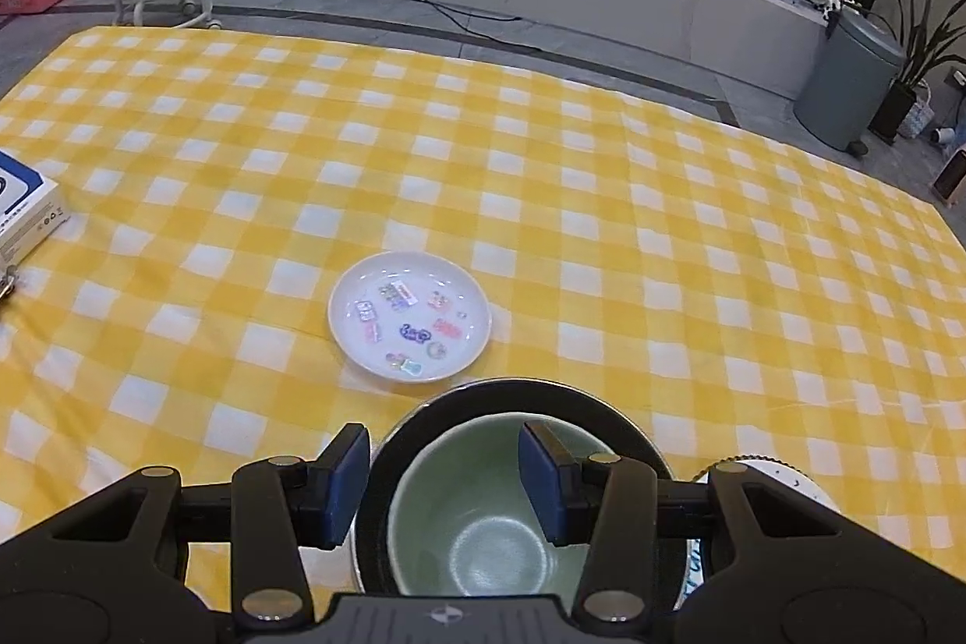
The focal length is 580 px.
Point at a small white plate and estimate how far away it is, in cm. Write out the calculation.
Position in the image: (426, 330)
Edge pixels: (328, 317), (490, 317)
Span in pixels = 490 - 328 = 162 px
Physical span ≈ 10.0 cm
Distance from the camera = focal length * physical span / span in pixels = 580 * 10.0 / 162 = 35.8 cm
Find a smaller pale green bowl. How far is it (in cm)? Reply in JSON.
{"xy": [461, 527], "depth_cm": 22.5}
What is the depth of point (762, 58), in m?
1.552
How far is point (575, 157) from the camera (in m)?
0.497
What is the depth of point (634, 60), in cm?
157.1
